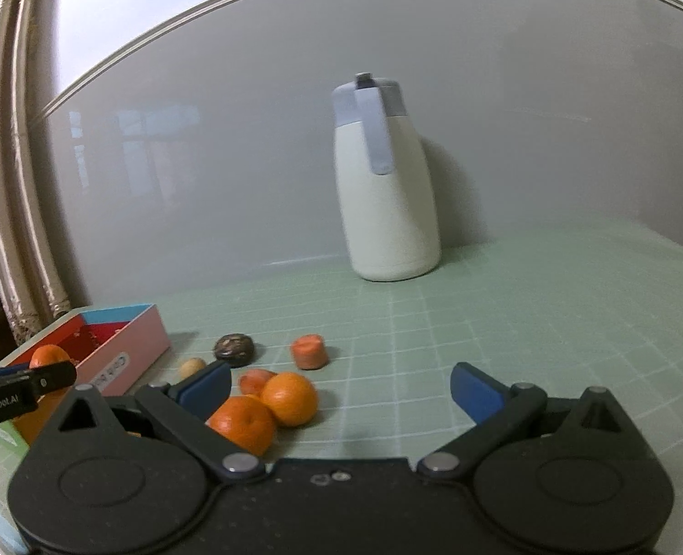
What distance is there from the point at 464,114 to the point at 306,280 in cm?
36.9

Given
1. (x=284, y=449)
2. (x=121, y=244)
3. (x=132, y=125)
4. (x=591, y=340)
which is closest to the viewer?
(x=284, y=449)

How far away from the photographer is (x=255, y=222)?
0.585 metres

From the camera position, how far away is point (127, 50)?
0.499 metres

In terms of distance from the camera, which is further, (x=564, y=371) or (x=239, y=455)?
(x=564, y=371)

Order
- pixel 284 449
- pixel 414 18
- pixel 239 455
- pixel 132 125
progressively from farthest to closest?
pixel 132 125, pixel 414 18, pixel 284 449, pixel 239 455

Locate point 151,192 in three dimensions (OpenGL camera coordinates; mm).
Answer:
(-383, 174, -595)

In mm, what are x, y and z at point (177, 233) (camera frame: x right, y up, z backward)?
(-325, 89, -615)

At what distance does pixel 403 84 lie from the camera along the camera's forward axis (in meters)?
0.475

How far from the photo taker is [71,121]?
56.6cm

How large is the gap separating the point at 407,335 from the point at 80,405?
0.278m

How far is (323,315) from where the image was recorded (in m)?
0.392

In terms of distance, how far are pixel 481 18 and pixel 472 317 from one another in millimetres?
499

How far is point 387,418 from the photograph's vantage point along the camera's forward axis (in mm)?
213

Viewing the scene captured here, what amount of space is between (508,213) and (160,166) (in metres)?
0.648

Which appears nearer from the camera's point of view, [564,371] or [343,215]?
[564,371]

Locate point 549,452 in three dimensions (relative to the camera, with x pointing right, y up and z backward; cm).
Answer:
(4.2, -3.5, -5.2)

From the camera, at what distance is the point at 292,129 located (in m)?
0.524

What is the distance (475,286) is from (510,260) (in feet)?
0.333

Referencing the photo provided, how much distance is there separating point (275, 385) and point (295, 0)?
604 millimetres

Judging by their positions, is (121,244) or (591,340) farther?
(121,244)

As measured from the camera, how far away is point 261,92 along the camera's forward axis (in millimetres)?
509

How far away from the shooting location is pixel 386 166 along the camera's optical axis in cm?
35.1
